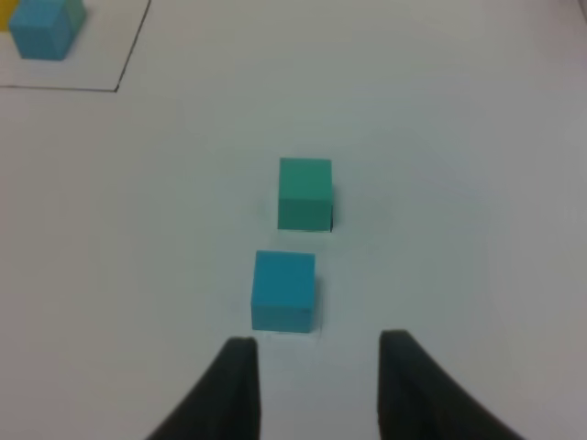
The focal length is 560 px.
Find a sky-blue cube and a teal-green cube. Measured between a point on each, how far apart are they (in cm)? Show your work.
Sky-blue cube: pixel (285, 290), depth ≈ 36.5 cm
Teal-green cube: pixel (304, 193), depth ≈ 41.4 cm
Offset in the image plane ≈ 6.7 cm
Depth offset = 41.4 − 36.5 = 4.9 cm
Straight-line distance = √(offset in the image plane² + depth offset²) = √(6.7² + 4.9²) = 8.3 cm
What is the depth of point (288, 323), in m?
0.376
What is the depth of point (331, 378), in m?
0.368
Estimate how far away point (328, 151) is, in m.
0.498
